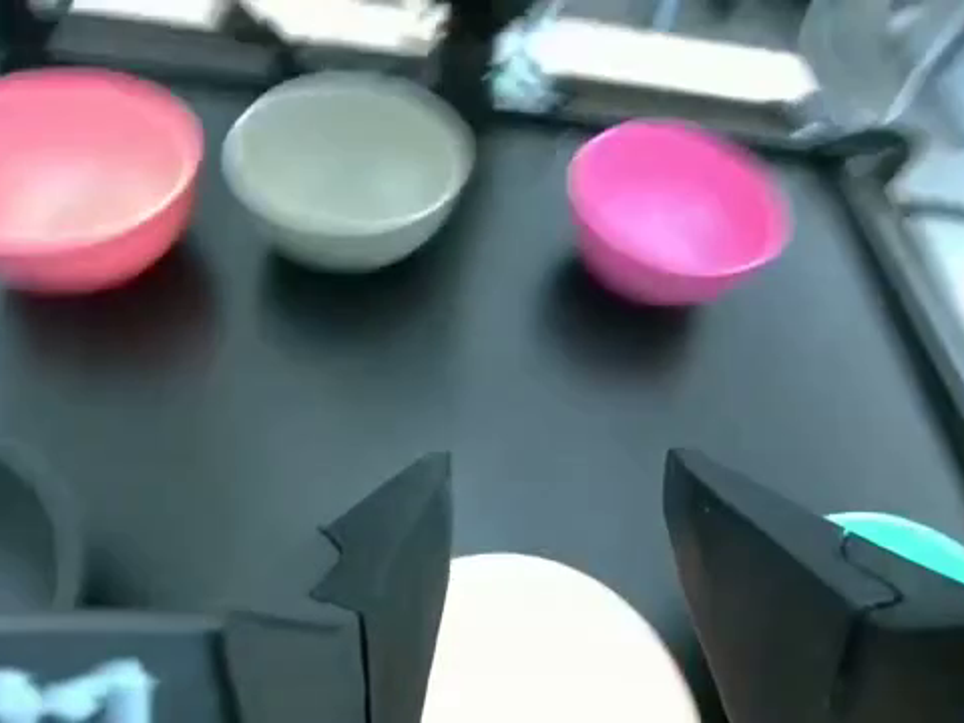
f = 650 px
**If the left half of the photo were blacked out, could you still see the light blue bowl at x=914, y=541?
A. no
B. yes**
B

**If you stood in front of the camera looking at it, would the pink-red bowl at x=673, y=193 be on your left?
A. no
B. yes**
B

